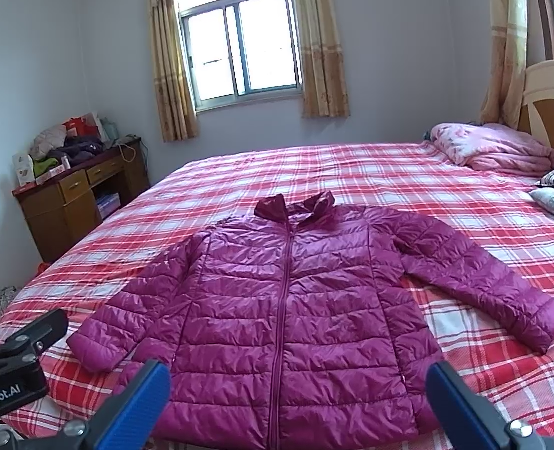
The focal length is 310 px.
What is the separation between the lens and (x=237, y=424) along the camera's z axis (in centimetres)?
28.2

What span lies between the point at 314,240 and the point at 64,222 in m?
1.930

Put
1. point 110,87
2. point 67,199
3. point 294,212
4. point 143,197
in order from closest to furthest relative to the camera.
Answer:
point 294,212 < point 143,197 < point 67,199 < point 110,87

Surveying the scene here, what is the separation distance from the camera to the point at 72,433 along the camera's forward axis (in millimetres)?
61

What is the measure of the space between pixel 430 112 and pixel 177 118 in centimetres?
208.2

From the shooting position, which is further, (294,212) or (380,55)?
(380,55)

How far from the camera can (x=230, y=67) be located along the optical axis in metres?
2.388

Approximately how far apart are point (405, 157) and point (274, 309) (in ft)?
3.576

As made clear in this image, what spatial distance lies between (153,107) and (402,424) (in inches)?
115.01

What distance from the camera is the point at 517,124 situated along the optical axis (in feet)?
3.940

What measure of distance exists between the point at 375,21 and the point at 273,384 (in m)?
2.574

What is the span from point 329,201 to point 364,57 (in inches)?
78.52

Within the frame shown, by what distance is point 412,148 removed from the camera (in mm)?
1404

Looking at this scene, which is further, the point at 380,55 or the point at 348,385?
the point at 380,55

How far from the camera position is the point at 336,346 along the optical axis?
0.355 meters

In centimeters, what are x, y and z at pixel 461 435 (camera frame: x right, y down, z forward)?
(6.2, 6.8, 7.1)

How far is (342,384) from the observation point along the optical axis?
30.9 centimetres

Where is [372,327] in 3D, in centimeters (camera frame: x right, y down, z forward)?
(12.5, 13.2, 37.1)

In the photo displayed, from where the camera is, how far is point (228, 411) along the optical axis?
29.7 cm

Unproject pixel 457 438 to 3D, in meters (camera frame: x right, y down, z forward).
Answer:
(0.062, 0.071, 0.072)

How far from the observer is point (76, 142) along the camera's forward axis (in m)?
2.048

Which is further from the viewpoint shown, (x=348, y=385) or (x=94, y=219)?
(x=94, y=219)

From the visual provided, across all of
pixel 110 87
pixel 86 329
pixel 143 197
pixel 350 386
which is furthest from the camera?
pixel 110 87
